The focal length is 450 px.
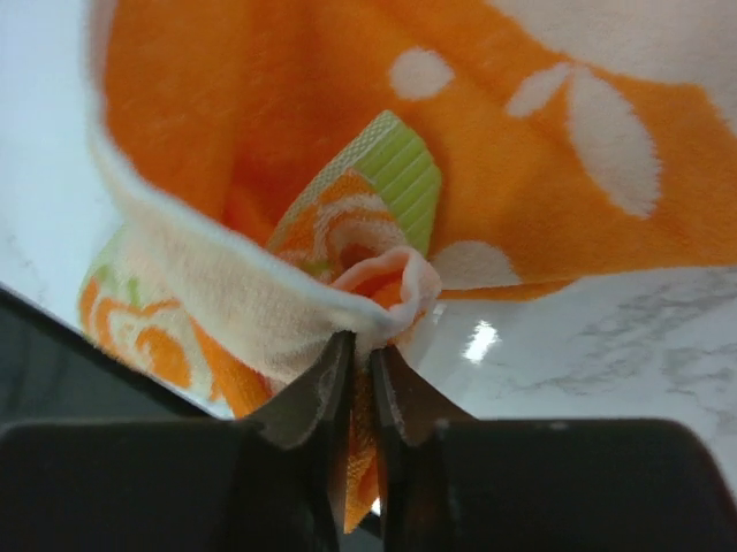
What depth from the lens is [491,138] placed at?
0.136m

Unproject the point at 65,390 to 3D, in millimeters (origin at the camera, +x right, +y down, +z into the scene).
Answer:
(-169, 64, 250)

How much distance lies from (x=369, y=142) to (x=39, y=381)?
244mm

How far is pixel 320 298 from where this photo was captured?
11.6 cm

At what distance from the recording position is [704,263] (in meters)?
0.133

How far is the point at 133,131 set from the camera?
13.0cm

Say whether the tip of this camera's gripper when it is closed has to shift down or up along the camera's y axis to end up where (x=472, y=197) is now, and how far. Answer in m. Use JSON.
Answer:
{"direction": "up", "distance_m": 0.046}

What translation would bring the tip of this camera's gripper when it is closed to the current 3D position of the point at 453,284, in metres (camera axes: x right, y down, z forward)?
(0.032, -0.018, 0.009)

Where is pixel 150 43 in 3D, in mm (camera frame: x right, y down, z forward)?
(-64, -70, 132)

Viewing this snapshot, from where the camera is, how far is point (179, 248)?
0.126 metres

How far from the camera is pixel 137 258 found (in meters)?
0.163

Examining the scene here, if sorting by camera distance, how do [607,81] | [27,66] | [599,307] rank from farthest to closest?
[27,66] > [599,307] > [607,81]

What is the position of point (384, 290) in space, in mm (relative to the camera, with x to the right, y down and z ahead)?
(5, 4, 131)

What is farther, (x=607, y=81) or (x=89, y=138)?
(x=89, y=138)

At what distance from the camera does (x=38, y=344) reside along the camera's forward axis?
0.798 feet

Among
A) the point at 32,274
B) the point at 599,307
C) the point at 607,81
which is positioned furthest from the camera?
the point at 32,274

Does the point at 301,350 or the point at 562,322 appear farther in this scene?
the point at 562,322

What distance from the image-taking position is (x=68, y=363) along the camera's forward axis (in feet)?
0.792

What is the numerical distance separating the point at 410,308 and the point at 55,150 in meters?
0.175

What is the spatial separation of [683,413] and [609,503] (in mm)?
155

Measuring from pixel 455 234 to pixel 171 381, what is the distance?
12.4 centimetres

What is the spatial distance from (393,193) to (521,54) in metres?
0.053

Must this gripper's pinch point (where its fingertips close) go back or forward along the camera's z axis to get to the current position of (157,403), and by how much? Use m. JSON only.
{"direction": "forward", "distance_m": 0.083}

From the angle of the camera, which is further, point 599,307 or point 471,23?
point 599,307

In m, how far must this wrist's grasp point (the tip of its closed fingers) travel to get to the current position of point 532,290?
0.060

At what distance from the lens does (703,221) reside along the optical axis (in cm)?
12.7
